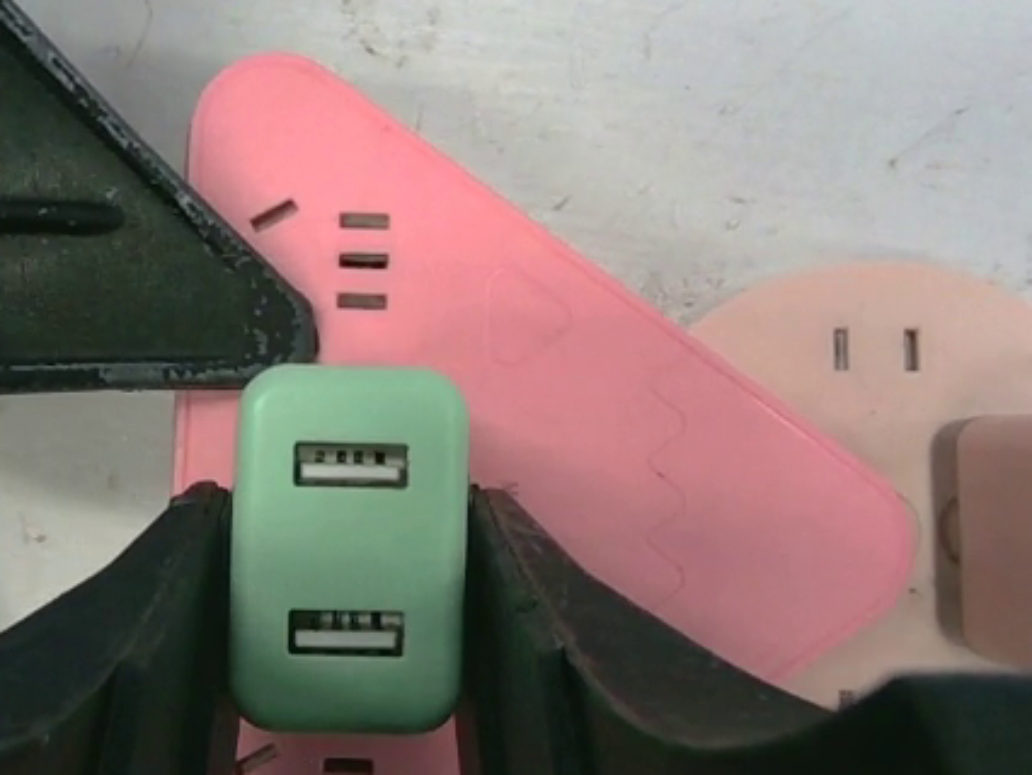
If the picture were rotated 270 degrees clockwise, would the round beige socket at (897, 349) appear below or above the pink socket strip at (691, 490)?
above
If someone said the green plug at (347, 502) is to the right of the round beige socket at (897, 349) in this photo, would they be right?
no
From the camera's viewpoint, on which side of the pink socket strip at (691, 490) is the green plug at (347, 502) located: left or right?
left
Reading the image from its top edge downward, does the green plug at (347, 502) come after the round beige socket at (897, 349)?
yes
